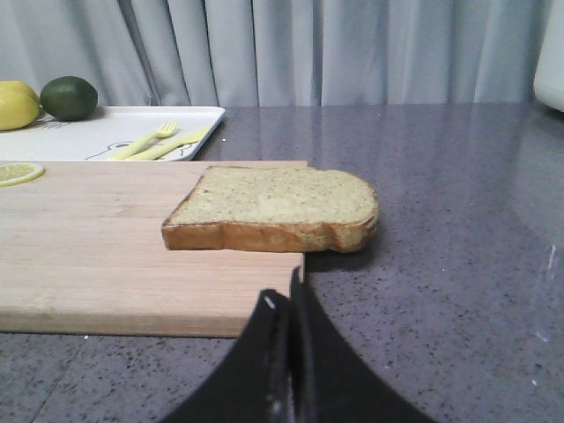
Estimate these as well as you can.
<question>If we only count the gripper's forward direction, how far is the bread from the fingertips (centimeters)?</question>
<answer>Approx. 17.8 centimetres</answer>
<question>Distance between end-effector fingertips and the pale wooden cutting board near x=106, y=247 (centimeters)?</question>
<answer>Approx. 21.2 centimetres</answer>
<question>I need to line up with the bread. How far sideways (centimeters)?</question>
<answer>Left by 0.6 centimetres</answer>
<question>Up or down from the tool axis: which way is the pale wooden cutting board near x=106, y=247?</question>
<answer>Down</answer>
